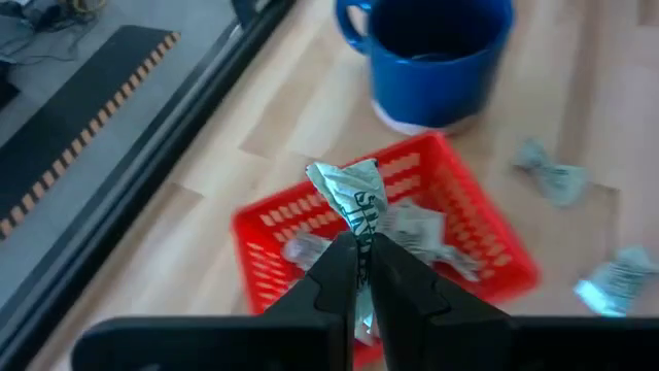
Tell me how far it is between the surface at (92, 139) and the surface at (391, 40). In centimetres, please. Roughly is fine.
187 cm
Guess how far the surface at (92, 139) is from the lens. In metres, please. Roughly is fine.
1.66 m
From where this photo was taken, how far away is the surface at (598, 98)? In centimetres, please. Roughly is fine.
28 cm
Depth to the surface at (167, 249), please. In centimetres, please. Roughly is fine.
28 cm
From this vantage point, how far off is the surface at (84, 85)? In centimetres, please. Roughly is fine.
182 cm
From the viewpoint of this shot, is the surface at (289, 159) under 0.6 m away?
yes
